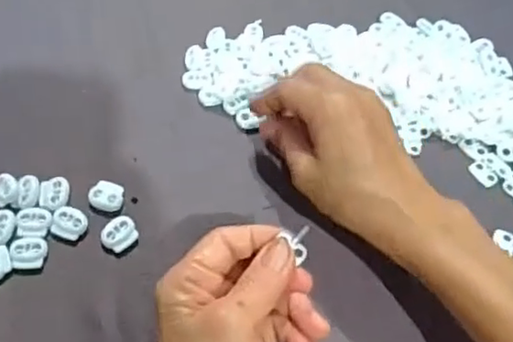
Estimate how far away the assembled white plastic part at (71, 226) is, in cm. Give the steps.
Endpoints: (50, 225), (88, 225)
Actual span ≈ 2.3 cm
Span in the image = 88 − 50 = 38 px
Focal length ≈ 600 px
Distance = focal length × actual span / span in the image = 600 × 2.3 / 38 = 36.3 cm
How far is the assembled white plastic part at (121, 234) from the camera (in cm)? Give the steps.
Endpoints: (101, 244), (135, 224)
Actual span ≈ 2.4 cm
Span in the image = √((135 − 101)² + (244 − 224)²) = 39 px
Distance = focal length × actual span / span in the image = 600 × 2.4 / 39 = 36.9 cm
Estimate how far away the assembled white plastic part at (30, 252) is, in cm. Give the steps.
Endpoints: (9, 254), (47, 254)
Actual span ≈ 2.3 cm
Span in the image = 47 − 9 = 38 px
Distance = focal length × actual span / span in the image = 600 × 2.3 / 38 = 36.3 cm
